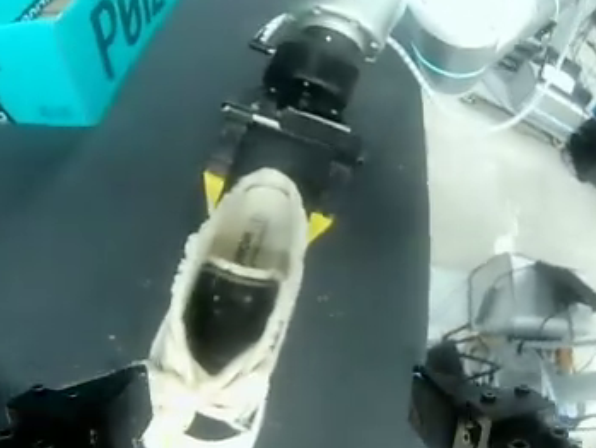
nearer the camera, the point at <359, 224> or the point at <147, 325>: The point at <147, 325>.
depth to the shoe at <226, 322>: 0.230 metres.
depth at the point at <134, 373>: 0.088 metres.
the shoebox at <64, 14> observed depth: 0.228 metres.
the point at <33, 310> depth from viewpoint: 0.264 metres.
